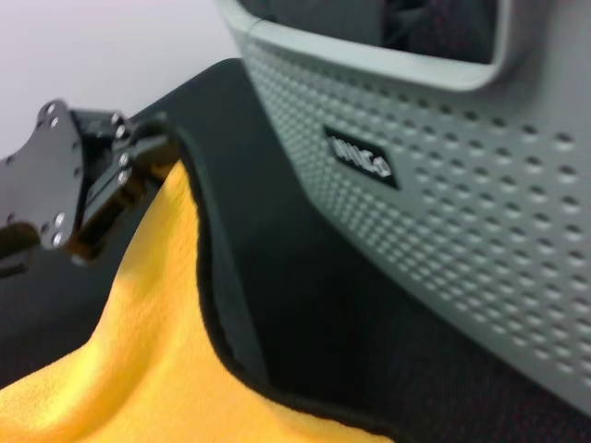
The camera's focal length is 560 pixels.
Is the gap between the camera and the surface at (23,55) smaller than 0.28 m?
Nope

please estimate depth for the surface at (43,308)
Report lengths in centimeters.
Looks like 44.2 cm.

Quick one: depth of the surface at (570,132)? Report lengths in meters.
I'd say 0.143 m.

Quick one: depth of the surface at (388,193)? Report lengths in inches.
Roughly 10.0 in.

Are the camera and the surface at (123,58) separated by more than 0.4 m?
Yep

